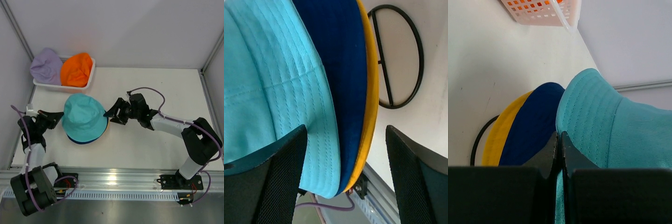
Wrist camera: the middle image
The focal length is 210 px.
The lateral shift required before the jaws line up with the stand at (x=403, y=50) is 0.073 m right.
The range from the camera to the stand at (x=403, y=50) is 0.261 m.
